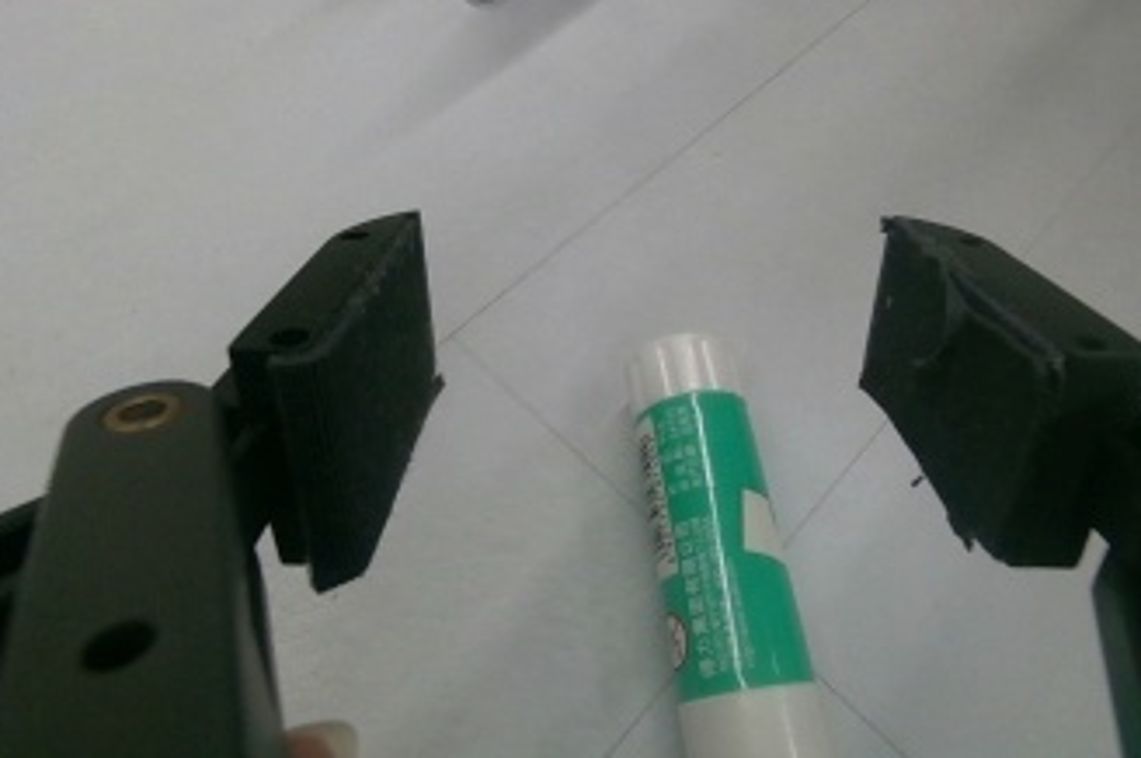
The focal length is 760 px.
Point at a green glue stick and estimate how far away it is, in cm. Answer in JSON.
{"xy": [718, 533], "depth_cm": 14.1}
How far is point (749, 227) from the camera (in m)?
0.21
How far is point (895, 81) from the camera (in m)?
0.24
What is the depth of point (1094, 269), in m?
0.20
